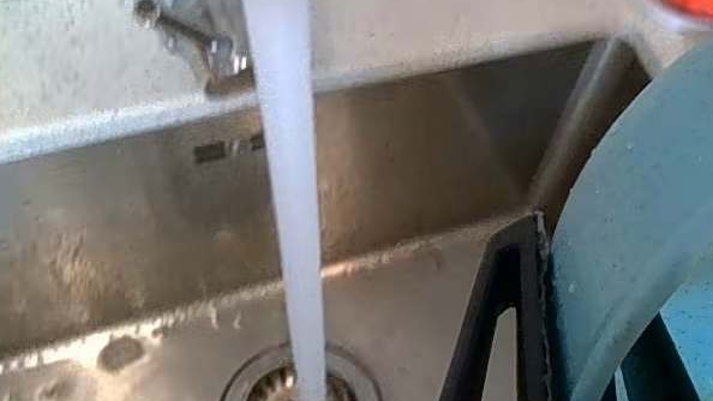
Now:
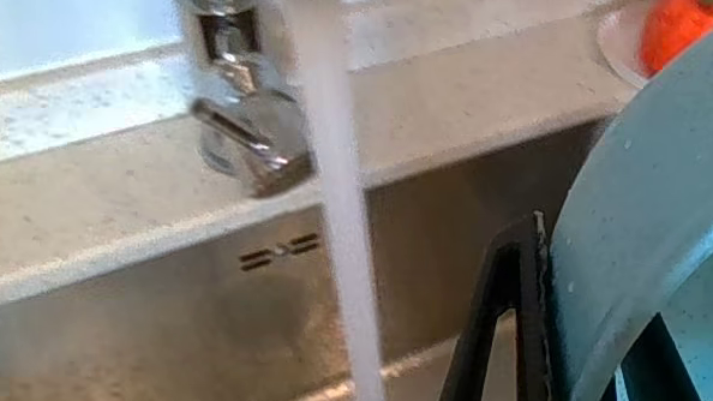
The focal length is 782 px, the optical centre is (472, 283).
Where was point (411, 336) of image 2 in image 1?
[373, 235]
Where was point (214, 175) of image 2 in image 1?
[168, 56]
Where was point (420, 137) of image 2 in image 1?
[401, 38]
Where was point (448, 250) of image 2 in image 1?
[418, 157]
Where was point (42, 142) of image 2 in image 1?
out of view
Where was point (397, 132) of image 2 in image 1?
[376, 29]
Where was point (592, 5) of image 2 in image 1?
out of view
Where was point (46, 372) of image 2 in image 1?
out of view
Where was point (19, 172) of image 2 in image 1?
out of view
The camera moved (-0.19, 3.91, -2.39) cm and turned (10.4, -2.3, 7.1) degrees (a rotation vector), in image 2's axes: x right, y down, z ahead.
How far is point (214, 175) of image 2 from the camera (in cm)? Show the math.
Match in image 1: (168, 56)
Lens distortion: small
With the camera's turn undone = (168, 56) rotated by (-10.4, 2.3, -7.1) degrees = (196, 241)
Disparity in y = 241 - 175 = 66 px
Pixels from centre = 241 - 283 = -42 px
Depth = (focal length * move down - pixels from centre * move ahead) / disparity = (782 * 3.91 - (-42) * (-2.39)) / 66 = (3057.62 - 100.38) / 66 = 2957.24 / 66 = 44.8 cm
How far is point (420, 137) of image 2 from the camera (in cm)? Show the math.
Match in image 1: (401, 38)
Lens distortion: small
With the camera's turn undone = (401, 38) rotated by (-10.4, 2.3, -7.1) degrees = (415, 195)
Disparity in y = 195 - 137 = 58 px
Pixels from centre = 195 - 283 = -88 px
Depth = (focal length * move down - pixels from centre * move ahead) / disparity = (782 * 3.91 - (-88) * (-2.39)) / 58 = (3057.62 - 210.32) / 58 = 2847.3 / 58 = 49.1 cm
